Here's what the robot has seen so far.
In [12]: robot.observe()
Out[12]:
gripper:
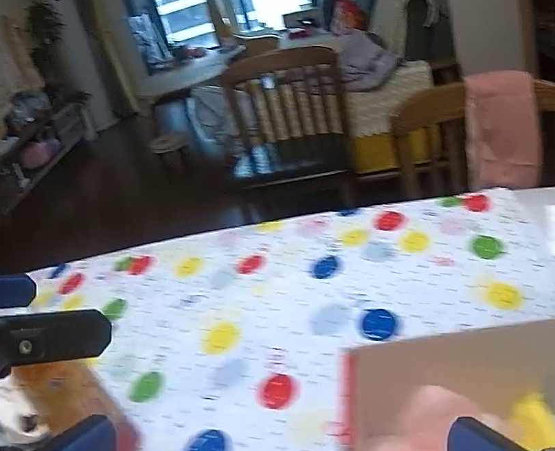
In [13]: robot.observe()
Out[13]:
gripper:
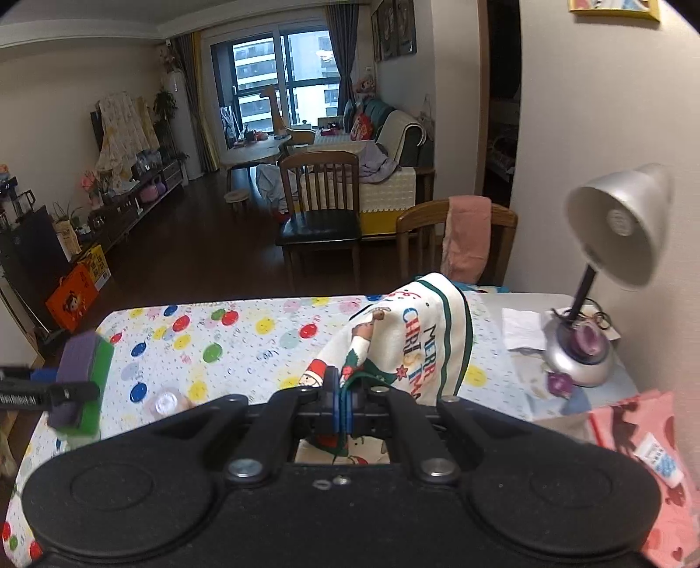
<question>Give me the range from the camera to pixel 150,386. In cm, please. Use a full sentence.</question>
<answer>Seen from the camera, pixel 150,386 lies at a depth of 56.3 cm.</answer>
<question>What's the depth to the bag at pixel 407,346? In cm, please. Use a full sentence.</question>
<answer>The bag at pixel 407,346 appears at a camera distance of 13.9 cm.</answer>
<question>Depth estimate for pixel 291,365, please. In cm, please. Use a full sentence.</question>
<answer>Relative to the camera, pixel 291,365 sits at a depth of 59.2 cm.</answer>
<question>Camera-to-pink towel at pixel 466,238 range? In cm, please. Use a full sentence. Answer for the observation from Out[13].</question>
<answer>The estimated depth of the pink towel at pixel 466,238 from the camera is 108.1 cm.</answer>
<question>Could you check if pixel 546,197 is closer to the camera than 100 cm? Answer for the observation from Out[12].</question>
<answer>yes</answer>
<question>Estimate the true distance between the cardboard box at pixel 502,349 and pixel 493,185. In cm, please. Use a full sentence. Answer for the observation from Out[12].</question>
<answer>The actual distance between the cardboard box at pixel 502,349 and pixel 493,185 is close to 86.0 cm.</answer>
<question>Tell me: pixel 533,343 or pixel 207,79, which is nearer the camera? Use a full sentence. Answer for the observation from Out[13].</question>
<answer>Between pixel 533,343 and pixel 207,79, the one that comes first in depth is pixel 533,343.</answer>
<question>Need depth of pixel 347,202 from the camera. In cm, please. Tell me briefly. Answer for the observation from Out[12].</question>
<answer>The camera sees pixel 347,202 at a depth of 172.7 cm.</answer>
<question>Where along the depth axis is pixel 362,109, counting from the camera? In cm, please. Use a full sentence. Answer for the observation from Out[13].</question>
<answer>Relative to the camera, pixel 362,109 sits at a depth of 357.7 cm.</answer>
